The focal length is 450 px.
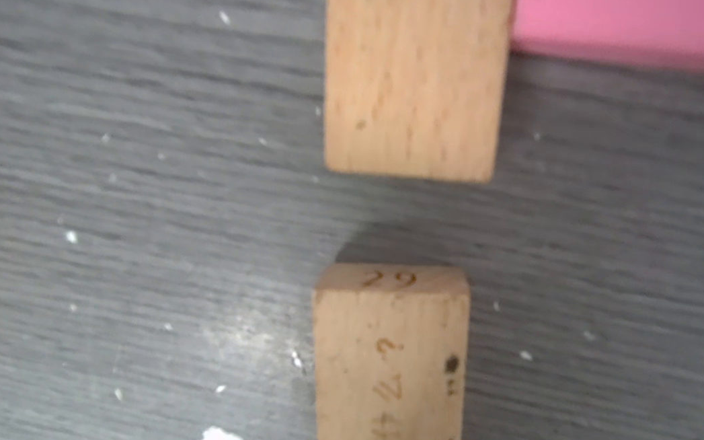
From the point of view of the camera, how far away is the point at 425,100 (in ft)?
0.203

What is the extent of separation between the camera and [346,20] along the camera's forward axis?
0.201 feet

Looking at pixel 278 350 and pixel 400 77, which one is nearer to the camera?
pixel 400 77

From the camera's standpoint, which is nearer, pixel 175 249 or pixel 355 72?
pixel 355 72

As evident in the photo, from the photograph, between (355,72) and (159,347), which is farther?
(159,347)

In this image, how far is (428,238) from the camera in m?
0.080

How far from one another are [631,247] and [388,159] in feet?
0.149

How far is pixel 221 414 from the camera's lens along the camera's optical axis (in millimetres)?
96

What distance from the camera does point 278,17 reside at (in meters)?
0.078

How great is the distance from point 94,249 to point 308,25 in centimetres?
5.7

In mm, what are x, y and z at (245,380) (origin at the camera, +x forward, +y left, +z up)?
(93, 22, -31)

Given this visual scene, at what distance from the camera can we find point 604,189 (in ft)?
0.238

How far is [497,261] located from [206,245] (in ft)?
0.177

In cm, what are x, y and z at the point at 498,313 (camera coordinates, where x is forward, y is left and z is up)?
(8.0, -2.7, -1.6)

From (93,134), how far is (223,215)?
1.04 inches

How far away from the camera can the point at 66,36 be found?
0.280 ft

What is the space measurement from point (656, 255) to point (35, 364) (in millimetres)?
125

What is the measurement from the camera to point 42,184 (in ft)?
0.301

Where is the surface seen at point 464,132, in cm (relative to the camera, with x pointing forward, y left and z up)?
(6.1, -1.5, 1.1)

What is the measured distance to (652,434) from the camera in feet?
0.257

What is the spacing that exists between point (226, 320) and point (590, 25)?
0.077m
